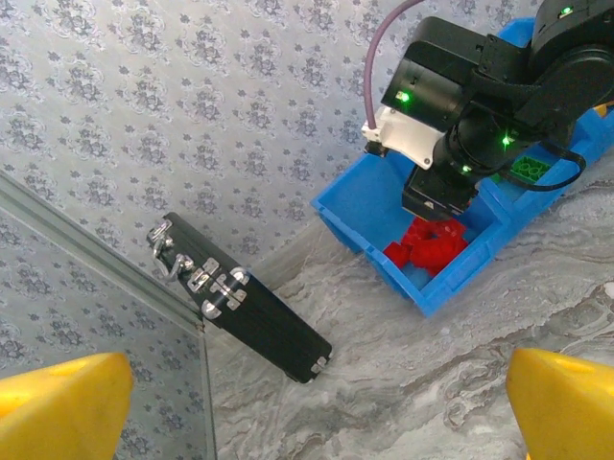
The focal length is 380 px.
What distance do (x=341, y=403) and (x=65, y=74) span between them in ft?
1.943

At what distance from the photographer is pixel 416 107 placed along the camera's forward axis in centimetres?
29.4

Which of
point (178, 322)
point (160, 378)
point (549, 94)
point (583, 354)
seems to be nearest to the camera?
point (549, 94)

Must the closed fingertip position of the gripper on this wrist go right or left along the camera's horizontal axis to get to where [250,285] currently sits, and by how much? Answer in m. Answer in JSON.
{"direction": "left", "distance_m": 0.067}

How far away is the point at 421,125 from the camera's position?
0.360 metres

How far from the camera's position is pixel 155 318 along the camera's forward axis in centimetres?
71.3

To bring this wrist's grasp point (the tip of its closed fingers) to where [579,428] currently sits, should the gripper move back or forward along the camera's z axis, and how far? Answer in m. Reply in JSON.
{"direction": "back", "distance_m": 0.024}

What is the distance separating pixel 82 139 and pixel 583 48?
631mm

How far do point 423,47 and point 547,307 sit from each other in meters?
0.319

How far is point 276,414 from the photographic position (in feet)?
1.692

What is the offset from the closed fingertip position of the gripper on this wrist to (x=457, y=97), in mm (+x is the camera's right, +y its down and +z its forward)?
(107, -134, 186)

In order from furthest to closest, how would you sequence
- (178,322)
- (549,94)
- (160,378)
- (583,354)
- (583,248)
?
1. (178,322)
2. (160,378)
3. (583,248)
4. (583,354)
5. (549,94)

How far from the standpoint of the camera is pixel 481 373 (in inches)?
16.04

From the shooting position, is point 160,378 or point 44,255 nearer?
point 44,255

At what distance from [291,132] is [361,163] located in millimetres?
158

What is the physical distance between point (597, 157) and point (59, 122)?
0.739 metres

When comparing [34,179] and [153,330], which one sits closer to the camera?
[34,179]

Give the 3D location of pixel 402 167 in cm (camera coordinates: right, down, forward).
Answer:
(13.7, -9.6, 56.9)

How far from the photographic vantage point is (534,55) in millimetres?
236

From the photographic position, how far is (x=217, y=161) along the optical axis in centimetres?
65.8

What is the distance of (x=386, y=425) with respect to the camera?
427 mm

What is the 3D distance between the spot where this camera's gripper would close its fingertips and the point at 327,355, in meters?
0.431

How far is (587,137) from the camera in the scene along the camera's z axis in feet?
1.469

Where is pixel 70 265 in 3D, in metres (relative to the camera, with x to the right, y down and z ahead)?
(-0.392, 0.057, 0.605)

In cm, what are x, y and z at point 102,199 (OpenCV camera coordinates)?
(-35.5, -5.2, 63.3)

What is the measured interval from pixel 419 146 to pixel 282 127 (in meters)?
0.352
